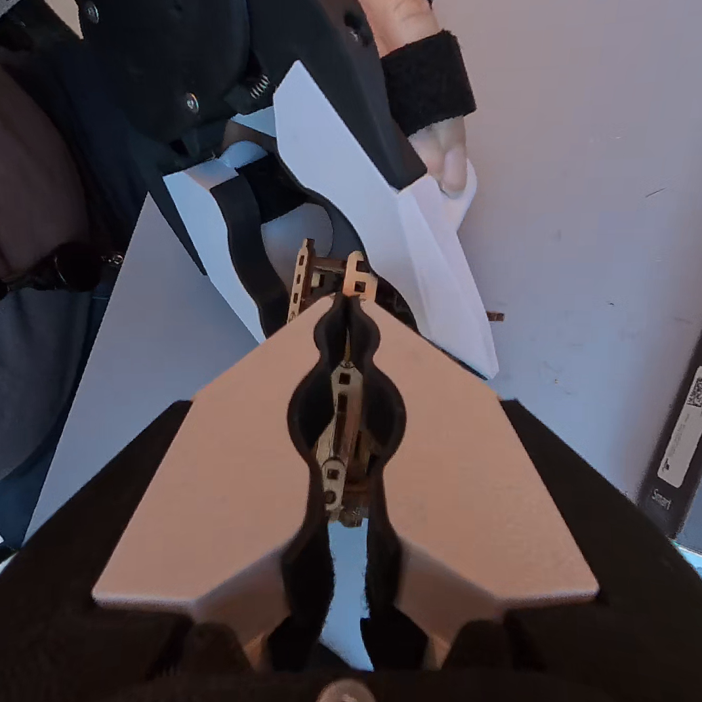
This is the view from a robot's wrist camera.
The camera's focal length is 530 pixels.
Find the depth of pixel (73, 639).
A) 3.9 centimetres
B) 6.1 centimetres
B

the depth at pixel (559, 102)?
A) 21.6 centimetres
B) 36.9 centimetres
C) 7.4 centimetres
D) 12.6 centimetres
A

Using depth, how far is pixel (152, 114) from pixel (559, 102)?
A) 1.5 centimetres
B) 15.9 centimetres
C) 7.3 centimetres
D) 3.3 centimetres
B

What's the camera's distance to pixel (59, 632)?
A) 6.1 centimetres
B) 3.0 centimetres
A

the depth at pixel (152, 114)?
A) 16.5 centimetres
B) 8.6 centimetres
A

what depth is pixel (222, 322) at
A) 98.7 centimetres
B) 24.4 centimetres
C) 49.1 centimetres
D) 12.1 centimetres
B

